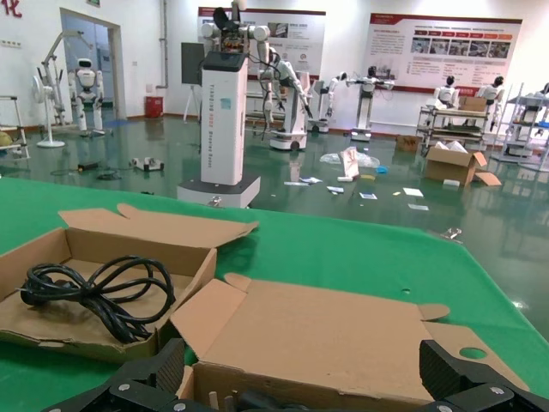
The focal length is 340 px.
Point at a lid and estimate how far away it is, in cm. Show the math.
Pixel: (166, 227)
Endpoints: (59, 212), (242, 236)
Size in pixels = √((242 − 59)² + (236 − 212)²) = 185 px
Physical size ≈ 31.3 cm
Depth = focal length × physical size ÷ size in pixels = 340 × 31.3 ÷ 185 = 57.5 cm
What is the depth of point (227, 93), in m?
2.421
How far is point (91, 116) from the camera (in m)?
5.618
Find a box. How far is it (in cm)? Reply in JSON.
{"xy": [99, 235], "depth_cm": 51.3}
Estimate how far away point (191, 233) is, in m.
0.601
